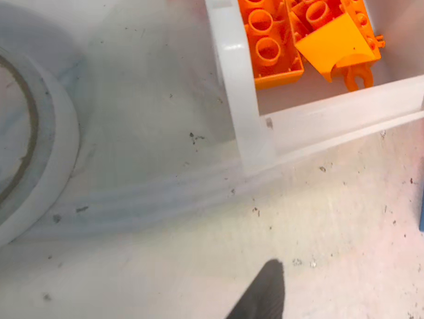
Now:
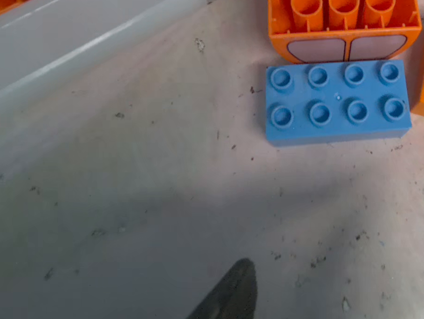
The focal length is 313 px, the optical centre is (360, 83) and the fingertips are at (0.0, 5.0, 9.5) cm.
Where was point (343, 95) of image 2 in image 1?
out of view
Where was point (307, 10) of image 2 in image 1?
out of view
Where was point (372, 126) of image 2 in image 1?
out of view
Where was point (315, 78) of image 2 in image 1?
out of view
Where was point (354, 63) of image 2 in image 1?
out of view
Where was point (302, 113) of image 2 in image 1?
out of view
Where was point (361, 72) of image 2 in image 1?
out of view
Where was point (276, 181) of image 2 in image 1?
[417, 259]
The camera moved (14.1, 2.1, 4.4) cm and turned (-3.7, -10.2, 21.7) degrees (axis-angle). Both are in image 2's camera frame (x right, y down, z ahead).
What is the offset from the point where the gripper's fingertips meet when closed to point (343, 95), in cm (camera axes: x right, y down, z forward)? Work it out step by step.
Same point in image 1: out of view, so can't triangulate
Estimated depth ≈ 14.0 cm
Right of the camera = (x - centre x) × depth / focal length = (343 - 360) × 14.0 / 313 = -0.8 cm
Down from the camera = (y - centre y) × depth / focal length = (95 - 83) × 14.0 / 313 = 0.5 cm
From the fingertips = (right, down, depth) - fingertips = (-0.8, 0.5, 14.0) - (0.0, 5.0, 9.5) = (-0.8, -4.5, 4.5) cm
Between the fingers? no
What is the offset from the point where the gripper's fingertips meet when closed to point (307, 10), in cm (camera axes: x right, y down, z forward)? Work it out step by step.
Same point in image 1: out of view, so can't triangulate
Estimated depth ≈ 14.1 cm
Right of the camera ≈ -2.4 cm
Down from the camera ≈ -3.0 cm
From the fingertips = (right, down, depth) - fingertips = (-2.4, -3.0, 14.1) - (0.0, 5.0, 9.5) = (-2.4, -8.0, 4.6) cm
Between the fingers? no
